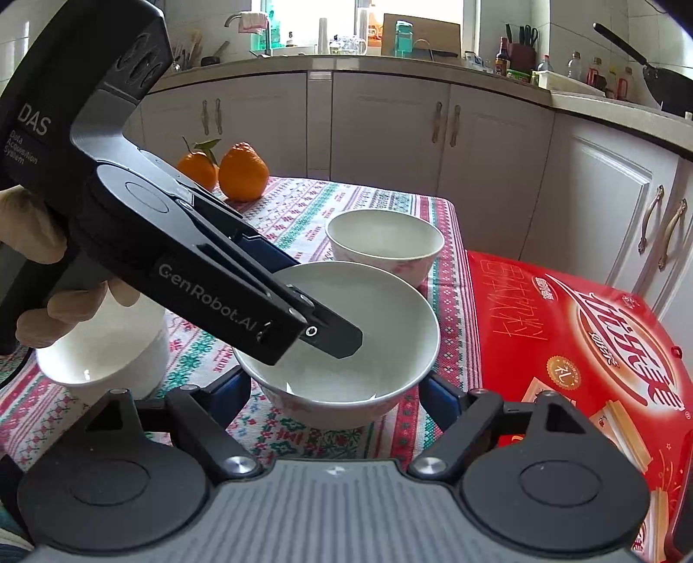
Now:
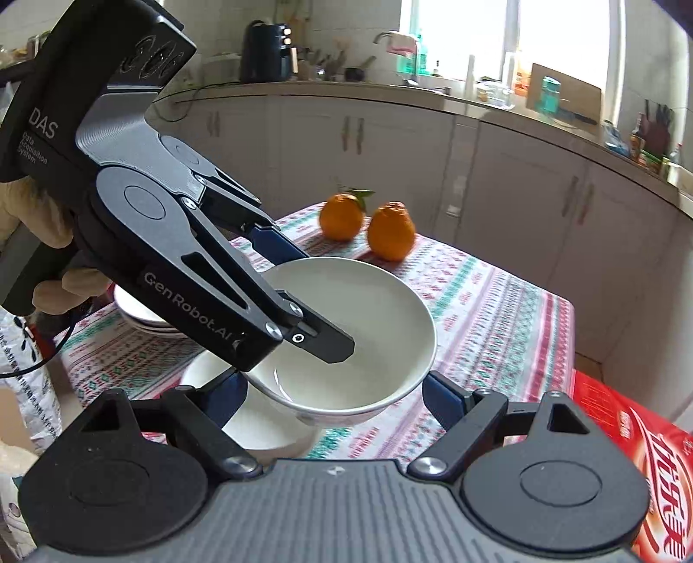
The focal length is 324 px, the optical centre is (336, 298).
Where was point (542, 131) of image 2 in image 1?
[399, 67]
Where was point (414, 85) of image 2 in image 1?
[267, 57]
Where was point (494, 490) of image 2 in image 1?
on the gripper
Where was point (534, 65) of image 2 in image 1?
[385, 15]
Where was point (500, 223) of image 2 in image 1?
[371, 164]
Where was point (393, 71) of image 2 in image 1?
[247, 51]
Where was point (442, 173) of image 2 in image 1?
[304, 130]
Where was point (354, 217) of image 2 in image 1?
[208, 171]
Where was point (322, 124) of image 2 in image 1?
[182, 114]
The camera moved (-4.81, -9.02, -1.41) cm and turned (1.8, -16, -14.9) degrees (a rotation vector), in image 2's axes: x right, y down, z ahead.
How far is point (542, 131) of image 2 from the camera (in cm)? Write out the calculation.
Match in image 1: (399, 67)
Lens distortion: too large to triangulate
Depth ≈ 71.6 cm
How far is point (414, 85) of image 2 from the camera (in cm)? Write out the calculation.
Match in image 1: (267, 57)
Lens distortion: too large to triangulate
Depth ≈ 115.6 cm
